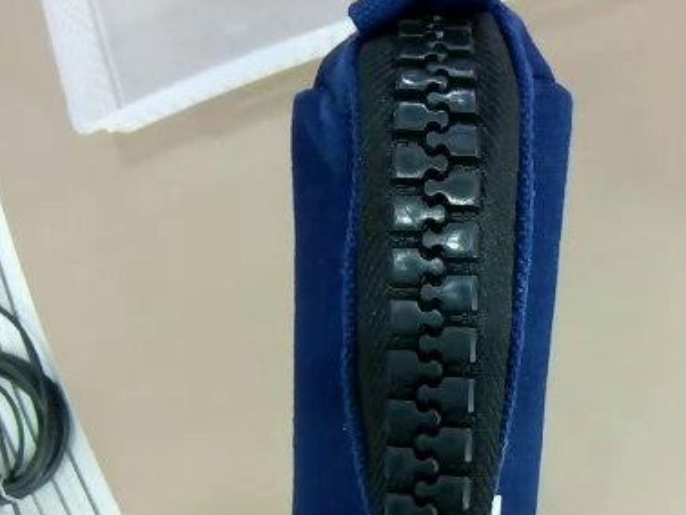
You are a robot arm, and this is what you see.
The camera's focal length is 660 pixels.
The depth at the chunky black zipper at 434,343 is 86 mm.
The actual distance between the point at 135,28 and the chunky black zipper at 434,343 is close to 426 mm.
The point at 302,26 is at a depth of 438 mm.
The depth gap between the point at 195,260 and the farther point at 42,399 is 106 mm.
